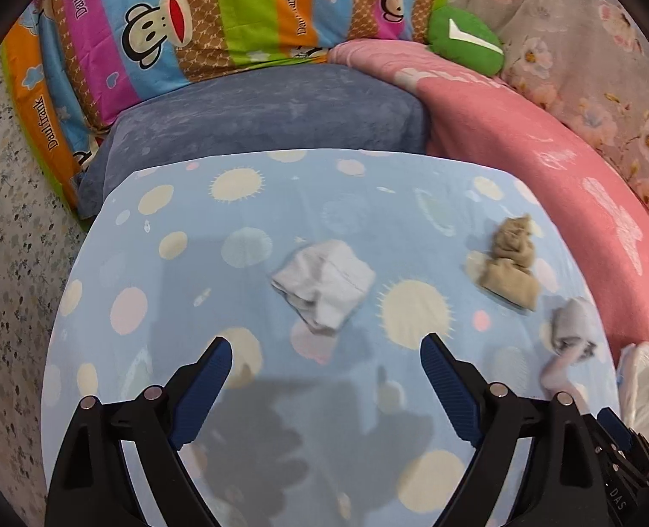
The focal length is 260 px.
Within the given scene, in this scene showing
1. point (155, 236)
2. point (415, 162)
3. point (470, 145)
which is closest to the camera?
point (155, 236)

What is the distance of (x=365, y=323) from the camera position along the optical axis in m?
0.193

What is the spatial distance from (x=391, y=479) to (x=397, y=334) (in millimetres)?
111

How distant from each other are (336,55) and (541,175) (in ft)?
2.335

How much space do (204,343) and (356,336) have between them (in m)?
0.115

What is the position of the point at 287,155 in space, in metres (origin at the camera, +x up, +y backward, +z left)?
(0.138, -0.314, 0.047)

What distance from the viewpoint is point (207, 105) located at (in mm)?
440

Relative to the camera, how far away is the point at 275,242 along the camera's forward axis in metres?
0.234

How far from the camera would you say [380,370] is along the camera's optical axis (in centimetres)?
17.3

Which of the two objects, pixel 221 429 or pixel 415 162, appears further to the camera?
pixel 415 162

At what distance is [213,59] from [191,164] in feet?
1.544

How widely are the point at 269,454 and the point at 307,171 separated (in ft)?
0.926

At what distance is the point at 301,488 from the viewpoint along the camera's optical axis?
0.124 metres

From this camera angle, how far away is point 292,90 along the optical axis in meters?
0.503

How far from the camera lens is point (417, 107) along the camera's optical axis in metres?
0.518

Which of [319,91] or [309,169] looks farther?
[319,91]

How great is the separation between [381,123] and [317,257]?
45.0 cm

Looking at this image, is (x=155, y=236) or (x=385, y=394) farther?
(x=155, y=236)

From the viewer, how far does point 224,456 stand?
133mm

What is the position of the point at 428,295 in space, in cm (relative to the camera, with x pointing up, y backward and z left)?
(-2.7, -20.9, -8.7)

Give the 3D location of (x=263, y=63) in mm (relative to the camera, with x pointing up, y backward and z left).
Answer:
(595, -598, 180)

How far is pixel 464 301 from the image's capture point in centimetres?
20.7

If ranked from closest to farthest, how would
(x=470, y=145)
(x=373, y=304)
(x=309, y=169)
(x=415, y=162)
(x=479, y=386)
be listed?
(x=479, y=386), (x=373, y=304), (x=309, y=169), (x=415, y=162), (x=470, y=145)
